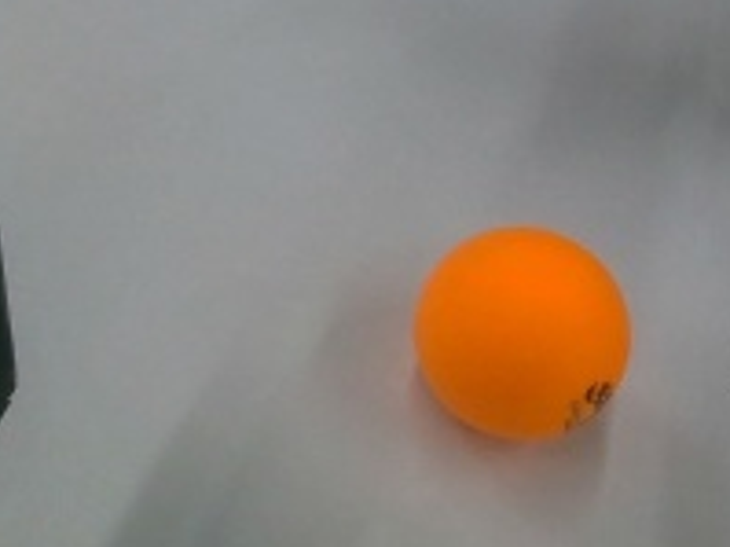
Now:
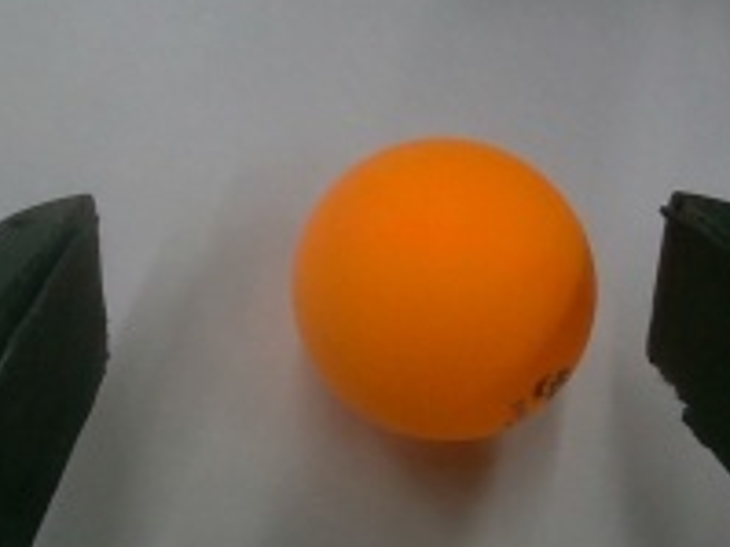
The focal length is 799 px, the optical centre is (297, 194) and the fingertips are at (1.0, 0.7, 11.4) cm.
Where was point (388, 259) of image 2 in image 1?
[488, 299]
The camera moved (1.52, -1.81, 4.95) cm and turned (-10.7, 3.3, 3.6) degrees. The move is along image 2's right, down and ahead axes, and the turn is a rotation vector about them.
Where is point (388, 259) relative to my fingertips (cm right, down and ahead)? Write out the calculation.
In image 1: (488, 299)
Lens distortion: small
With the camera's turn undone = (488, 299) rotated by (10.7, -3.3, -3.6) degrees = (440, 138)
Shift in y = 138 − 259 = -121 px
Pixels from centre = 138 − 194 = -56 px
Depth = (focal length × move down − pixels from centre × move ahead) / shift = (799 × (-1.81) − (-56) × 4.95) / (-121) = (-1446.19 − (-277.2)) / (-121) = -1168.99 / (-121) = 9.7 cm
Right of the camera = (x − centre x) × depth / focal length = (388 − 297) × 9.7 / 799 = 1.1 cm
Down from the camera = (y − centre y) × depth / focal length = (259 − 194) × 9.7 / 799 = 0.8 cm
From the fingertips = (right, down, depth) − fingertips = (1.1, 0.8, 9.7) − (1.0, 0.7, 11.4) = (0.1, 0.1, -1.7) cm
Between the fingers? yes
